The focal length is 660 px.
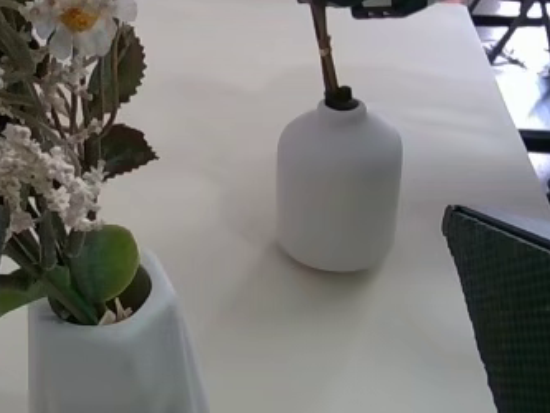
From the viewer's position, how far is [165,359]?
0.181m

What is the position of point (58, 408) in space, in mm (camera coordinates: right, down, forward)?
(-61, 57, 179)

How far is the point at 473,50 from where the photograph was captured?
715 millimetres

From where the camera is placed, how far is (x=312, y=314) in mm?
385

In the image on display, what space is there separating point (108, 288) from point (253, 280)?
237 millimetres

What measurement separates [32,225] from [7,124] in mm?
29

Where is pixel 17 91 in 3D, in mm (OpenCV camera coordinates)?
(-46, -20, 111)

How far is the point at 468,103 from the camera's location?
2.029 feet

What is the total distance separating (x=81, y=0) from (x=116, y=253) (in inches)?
3.36

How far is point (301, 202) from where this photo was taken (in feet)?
1.211

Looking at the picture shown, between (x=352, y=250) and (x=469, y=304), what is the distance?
0.274 meters

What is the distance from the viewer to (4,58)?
0.107 m

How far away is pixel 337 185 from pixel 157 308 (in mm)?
193

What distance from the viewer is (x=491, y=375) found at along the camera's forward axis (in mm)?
94

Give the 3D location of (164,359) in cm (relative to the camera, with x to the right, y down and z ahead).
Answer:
(-3.1, 4.3, 18.1)

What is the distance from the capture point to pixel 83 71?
124mm

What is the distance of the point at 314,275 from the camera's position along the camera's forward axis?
411 mm
